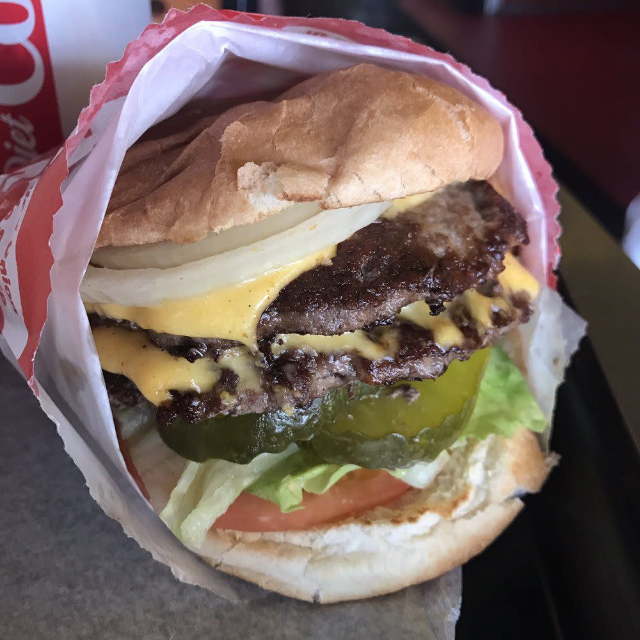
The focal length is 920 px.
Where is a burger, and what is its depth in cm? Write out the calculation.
Position in the image: (322, 333)
Endpoints: (292, 87), (357, 598)
Size in pixels = √((357 − 292)² + (598 − 87)²) = 515 px
Physical size ≈ 10.7 cm
Distance = focal length × physical size ÷ size in pixels = 920 × 10.7 ÷ 515 = 19.1 cm
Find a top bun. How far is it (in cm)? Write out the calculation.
Position in the image: (301, 153)
Endpoints: (112, 198), (489, 115)
Size in pixels = √((489 − 112)² + (198 − 115)²) = 386 px
Physical size ≈ 7.4 cm
Distance = focal length × physical size ÷ size in pixels = 920 × 7.4 ÷ 386 = 17.6 cm
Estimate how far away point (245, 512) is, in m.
0.204
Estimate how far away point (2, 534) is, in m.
0.206
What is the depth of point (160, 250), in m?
0.178
